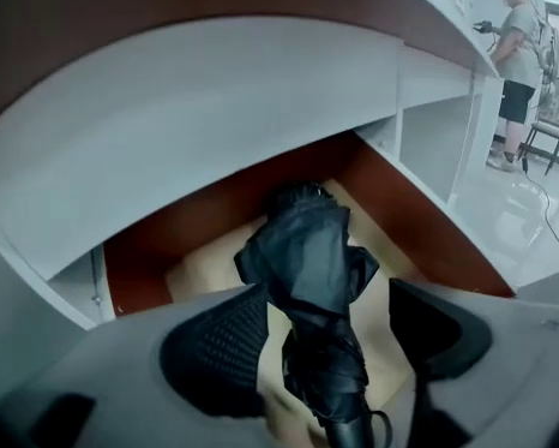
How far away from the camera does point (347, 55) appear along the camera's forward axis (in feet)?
0.28

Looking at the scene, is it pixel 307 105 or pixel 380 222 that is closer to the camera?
pixel 307 105

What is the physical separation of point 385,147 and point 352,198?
0.346ft

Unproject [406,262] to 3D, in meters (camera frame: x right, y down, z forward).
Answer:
(0.175, 0.061, 0.216)

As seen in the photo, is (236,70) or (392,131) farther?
(392,131)

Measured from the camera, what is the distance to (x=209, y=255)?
243 millimetres

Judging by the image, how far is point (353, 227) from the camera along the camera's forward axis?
9.93 inches

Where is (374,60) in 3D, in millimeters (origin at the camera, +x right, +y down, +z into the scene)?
(70, -130, 95)

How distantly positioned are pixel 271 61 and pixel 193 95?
4.4cm

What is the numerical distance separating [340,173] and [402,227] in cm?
12.3

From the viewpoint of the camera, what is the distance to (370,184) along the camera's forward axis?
0.702 ft

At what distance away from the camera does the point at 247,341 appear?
0.08 meters

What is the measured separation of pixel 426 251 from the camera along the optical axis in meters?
0.18

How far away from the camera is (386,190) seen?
193 millimetres

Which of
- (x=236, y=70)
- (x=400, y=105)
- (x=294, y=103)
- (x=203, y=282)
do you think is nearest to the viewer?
(x=236, y=70)

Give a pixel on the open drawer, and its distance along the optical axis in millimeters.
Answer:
(445, 242), 147 millimeters

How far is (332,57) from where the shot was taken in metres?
0.08

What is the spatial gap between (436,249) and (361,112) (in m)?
0.18
